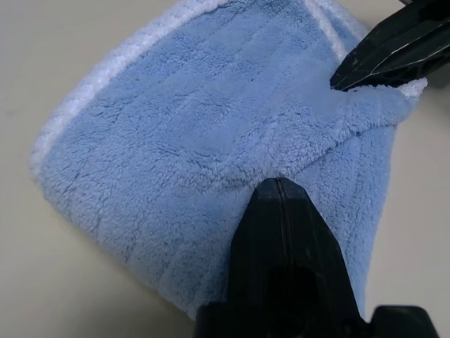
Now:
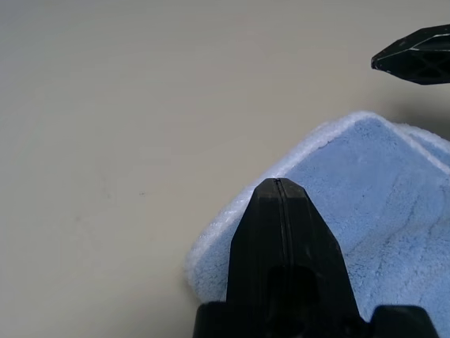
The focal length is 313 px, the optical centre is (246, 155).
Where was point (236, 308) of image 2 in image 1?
on the gripper
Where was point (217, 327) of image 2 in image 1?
on the gripper
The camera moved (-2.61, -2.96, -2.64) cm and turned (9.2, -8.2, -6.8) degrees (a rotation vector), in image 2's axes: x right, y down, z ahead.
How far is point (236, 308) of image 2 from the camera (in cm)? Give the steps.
In image 1: it moves with the camera, so can't triangulate
Depth by eye ≈ 6.0 cm
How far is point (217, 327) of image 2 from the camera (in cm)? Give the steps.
In image 1: it moves with the camera, so can't triangulate
Depth by eye ≈ 5.7 cm
